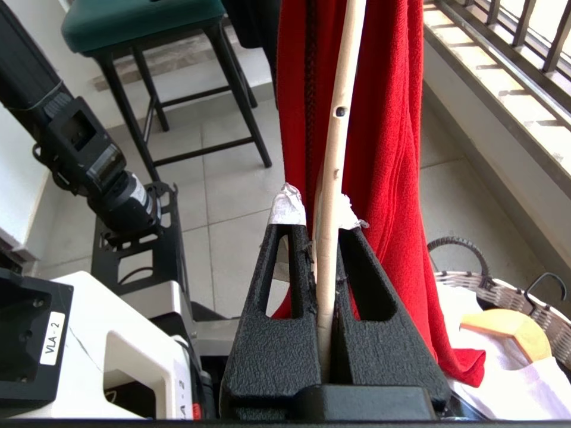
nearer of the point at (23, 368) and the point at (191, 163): The point at (23, 368).
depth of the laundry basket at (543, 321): 0.587 m.
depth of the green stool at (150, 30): 0.958 m.
